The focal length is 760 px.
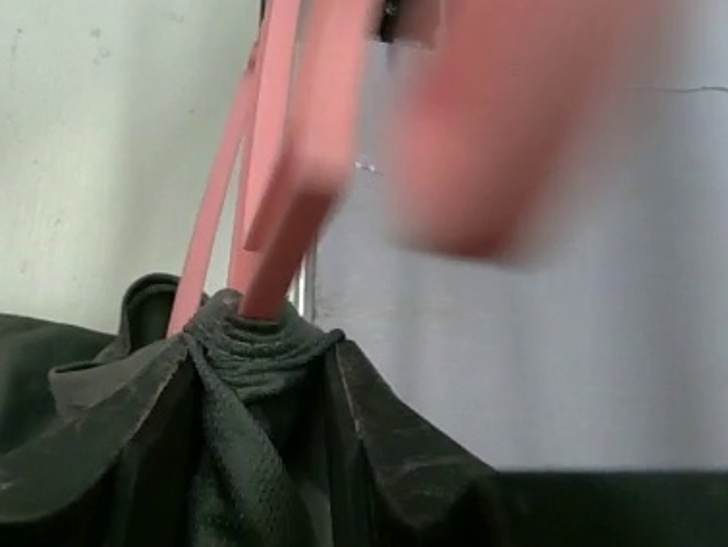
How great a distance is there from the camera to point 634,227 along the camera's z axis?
1.807 feet

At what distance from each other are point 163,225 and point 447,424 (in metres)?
0.21

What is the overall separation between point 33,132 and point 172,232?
4.23 inches

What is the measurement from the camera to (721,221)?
57.2cm

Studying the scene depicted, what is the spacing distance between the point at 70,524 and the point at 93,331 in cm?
39.2

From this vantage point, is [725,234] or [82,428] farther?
[725,234]

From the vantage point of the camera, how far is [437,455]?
0.293ft

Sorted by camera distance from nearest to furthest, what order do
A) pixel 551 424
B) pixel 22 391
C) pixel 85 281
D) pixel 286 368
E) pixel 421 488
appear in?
pixel 421 488 → pixel 286 368 → pixel 22 391 → pixel 85 281 → pixel 551 424

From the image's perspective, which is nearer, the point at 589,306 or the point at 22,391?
the point at 22,391

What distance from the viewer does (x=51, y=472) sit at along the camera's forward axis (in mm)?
80

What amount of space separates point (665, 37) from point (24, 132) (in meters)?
0.47

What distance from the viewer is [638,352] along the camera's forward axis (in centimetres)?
52.8

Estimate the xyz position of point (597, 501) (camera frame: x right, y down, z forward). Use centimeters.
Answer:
(1.0, 1.0, 3.5)

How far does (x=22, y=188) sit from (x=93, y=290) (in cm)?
7.8

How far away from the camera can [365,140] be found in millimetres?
509

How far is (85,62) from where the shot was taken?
0.47m

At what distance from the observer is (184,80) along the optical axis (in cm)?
48.7

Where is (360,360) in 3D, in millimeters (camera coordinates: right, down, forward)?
(-1, 15, 131)

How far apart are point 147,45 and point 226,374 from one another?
0.41 m

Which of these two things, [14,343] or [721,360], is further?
[721,360]

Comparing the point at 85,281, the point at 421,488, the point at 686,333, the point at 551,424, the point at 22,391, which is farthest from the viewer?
the point at 686,333

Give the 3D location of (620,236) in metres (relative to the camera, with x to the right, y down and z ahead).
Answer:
(0.178, -0.026, 0.546)

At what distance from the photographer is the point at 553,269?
1.723ft
